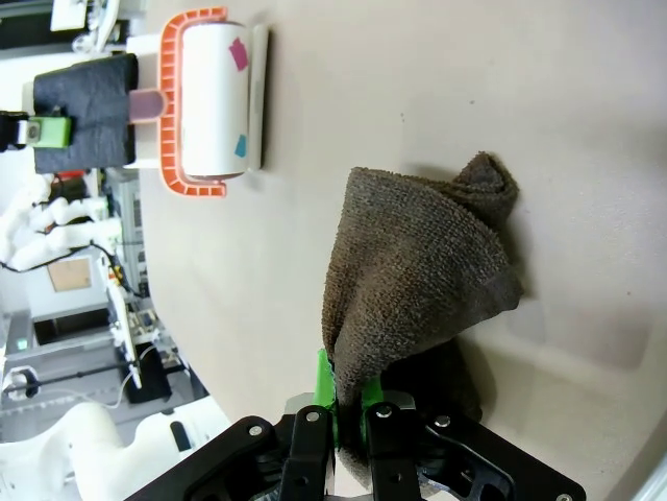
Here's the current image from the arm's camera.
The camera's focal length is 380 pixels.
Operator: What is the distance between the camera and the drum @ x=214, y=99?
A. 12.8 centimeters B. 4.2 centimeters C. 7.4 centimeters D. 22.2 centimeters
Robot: D
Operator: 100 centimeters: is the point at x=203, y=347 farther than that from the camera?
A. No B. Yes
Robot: A
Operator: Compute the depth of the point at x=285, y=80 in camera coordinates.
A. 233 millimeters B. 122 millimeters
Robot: A
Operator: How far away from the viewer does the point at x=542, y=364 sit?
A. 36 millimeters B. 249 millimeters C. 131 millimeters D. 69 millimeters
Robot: C
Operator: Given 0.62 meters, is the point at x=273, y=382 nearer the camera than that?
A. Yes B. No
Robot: A
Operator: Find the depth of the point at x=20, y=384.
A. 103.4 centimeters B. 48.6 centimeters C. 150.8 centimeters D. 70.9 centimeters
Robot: C
